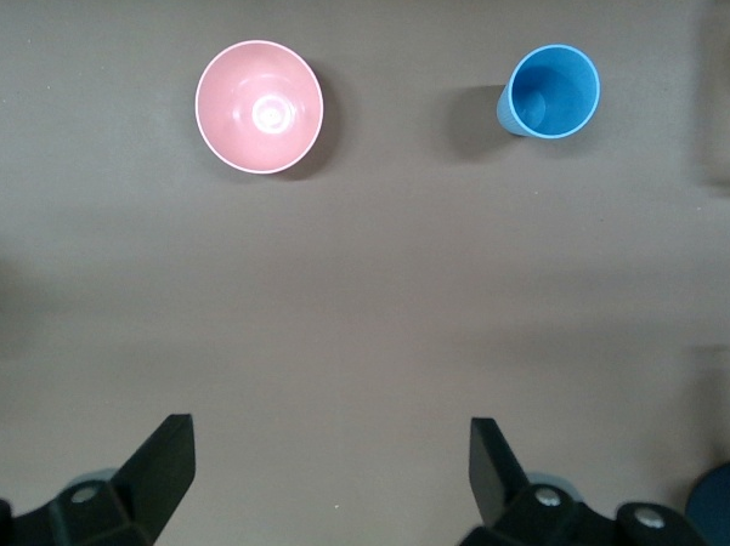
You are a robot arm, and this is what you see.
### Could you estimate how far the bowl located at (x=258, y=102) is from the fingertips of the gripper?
0.448 meters

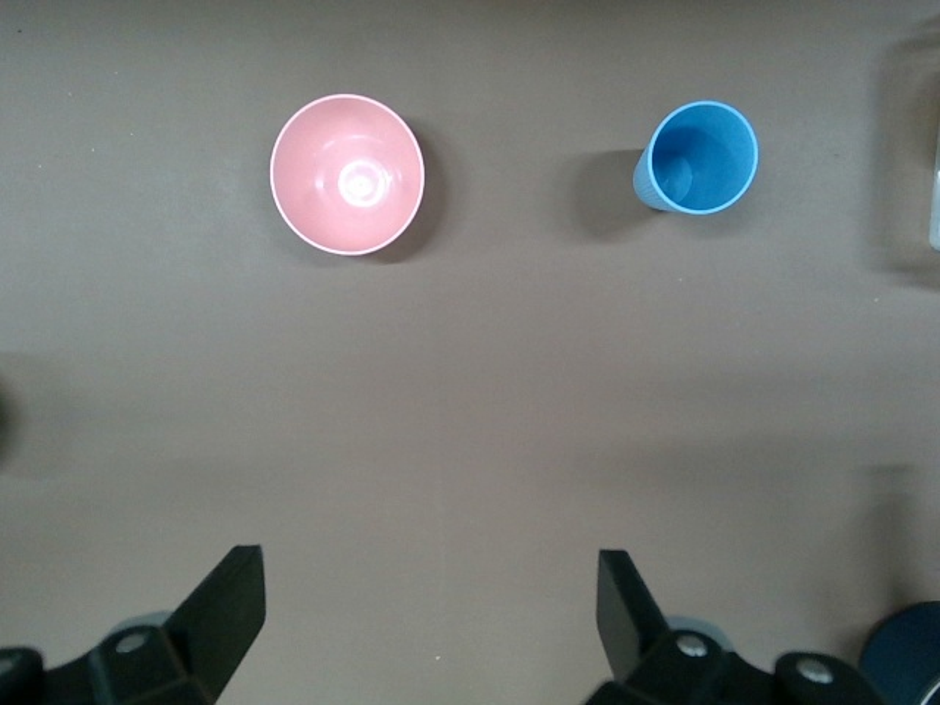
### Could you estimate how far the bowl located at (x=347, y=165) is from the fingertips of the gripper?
0.449 meters

